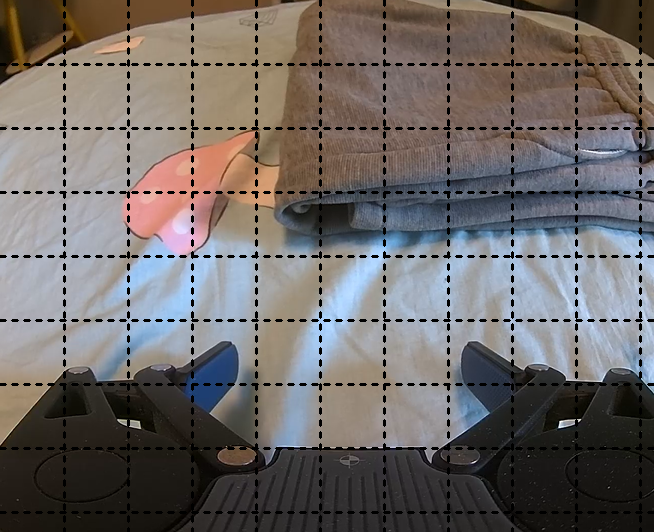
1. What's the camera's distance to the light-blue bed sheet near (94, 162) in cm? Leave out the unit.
27.7
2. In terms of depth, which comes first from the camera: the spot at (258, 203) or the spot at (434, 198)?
spot at (434, 198)
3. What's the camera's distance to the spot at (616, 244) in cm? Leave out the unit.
20.6
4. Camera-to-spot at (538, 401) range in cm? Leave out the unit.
7.4
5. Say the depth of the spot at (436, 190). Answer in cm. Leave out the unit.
17.9
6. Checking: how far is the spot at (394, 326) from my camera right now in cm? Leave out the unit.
18.5
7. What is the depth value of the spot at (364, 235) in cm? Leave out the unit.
21.3
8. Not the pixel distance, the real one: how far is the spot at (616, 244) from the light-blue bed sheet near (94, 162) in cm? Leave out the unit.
41.3
